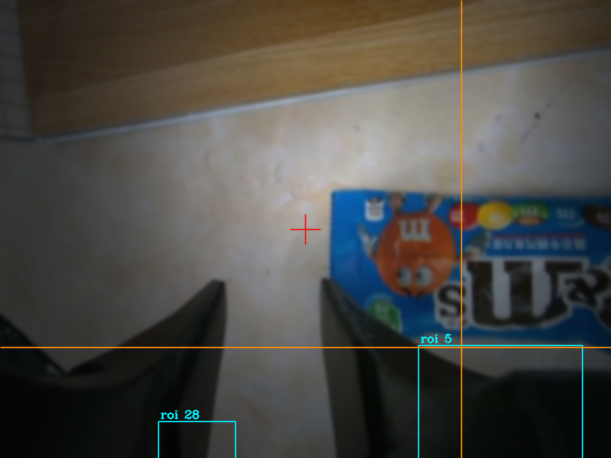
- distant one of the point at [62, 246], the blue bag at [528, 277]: The point at [62, 246].
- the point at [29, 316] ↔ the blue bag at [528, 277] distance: 11 in.
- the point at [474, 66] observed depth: 6 in.
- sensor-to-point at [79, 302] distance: 9 in.
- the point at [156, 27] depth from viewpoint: 7 in.
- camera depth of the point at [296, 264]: 7 in.
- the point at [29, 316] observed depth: 10 in.
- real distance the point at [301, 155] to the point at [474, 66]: 3 in.
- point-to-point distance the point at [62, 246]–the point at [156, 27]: 6 in.
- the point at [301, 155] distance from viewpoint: 7 in.
